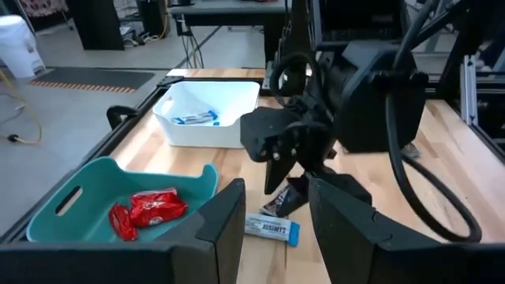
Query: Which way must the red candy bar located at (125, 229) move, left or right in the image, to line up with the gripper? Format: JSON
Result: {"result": "right"}
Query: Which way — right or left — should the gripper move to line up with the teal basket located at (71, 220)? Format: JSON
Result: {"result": "left"}
